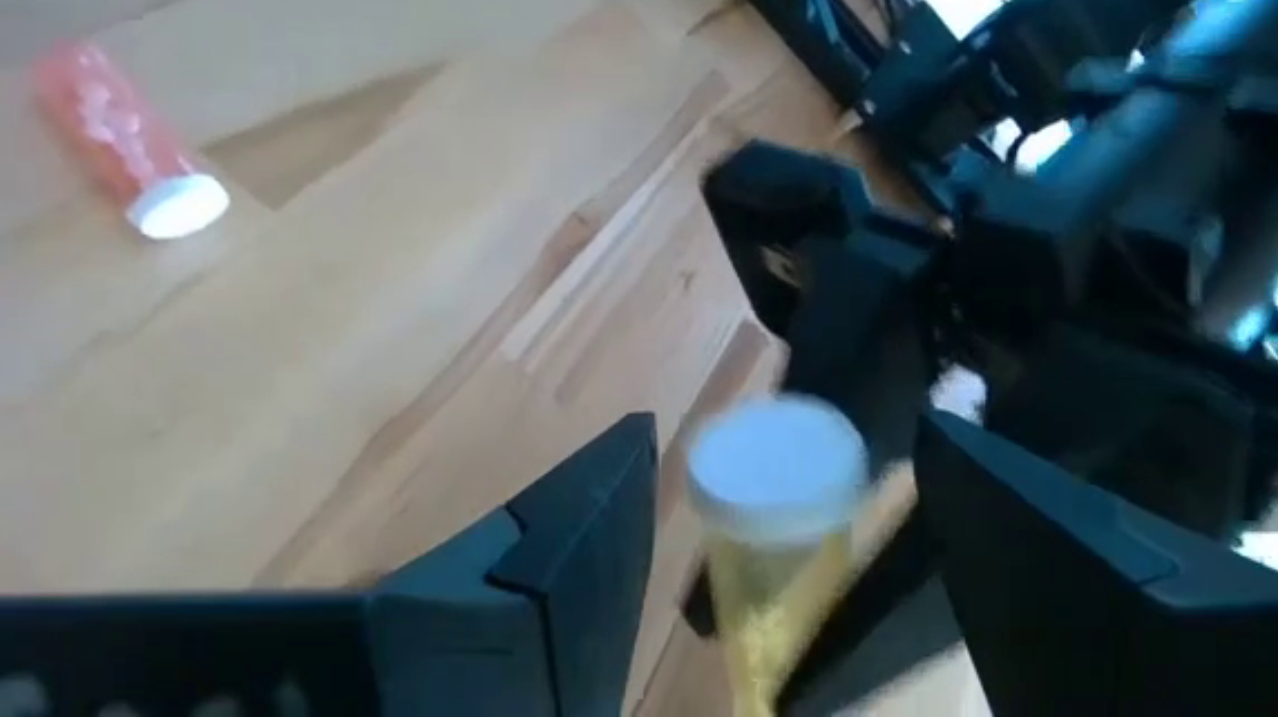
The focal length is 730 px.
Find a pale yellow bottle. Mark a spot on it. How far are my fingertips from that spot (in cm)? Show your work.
Where the fingertips would meet: pixel (799, 439), depth: about 10.9 cm
Pale yellow bottle: pixel (776, 472), depth: about 10.5 cm
Ahead = object depth - fingertip depth = 10.5 - 10.9 = -0.4 cm
Right of the fingertips: about -0.4 cm
Down from the fingertips: about 0.4 cm
Straight-line distance = sqrt(ahead^2 + right^2 + down^2) = sqrt((-0.4)^2 + (-0.4)^2 + 0.4^2) = 0.7 cm
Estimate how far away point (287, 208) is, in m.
0.27
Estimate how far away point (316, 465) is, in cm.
24.4
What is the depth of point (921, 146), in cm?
52.8
